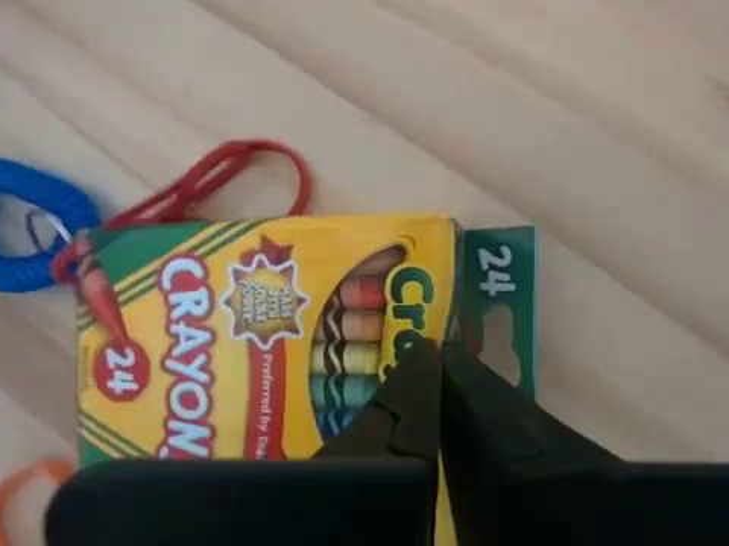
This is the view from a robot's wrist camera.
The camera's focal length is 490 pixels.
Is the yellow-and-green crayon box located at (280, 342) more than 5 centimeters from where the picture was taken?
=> yes
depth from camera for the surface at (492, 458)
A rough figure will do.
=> 6 centimeters
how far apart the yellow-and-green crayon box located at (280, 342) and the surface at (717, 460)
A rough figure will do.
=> 11 centimeters
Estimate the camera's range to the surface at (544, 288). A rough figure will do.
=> 12 centimeters
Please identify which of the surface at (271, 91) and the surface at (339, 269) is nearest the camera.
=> the surface at (339, 269)
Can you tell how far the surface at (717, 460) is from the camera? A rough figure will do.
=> 11 centimeters
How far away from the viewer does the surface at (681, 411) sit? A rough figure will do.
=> 11 centimeters
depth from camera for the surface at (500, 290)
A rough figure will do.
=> 12 centimeters
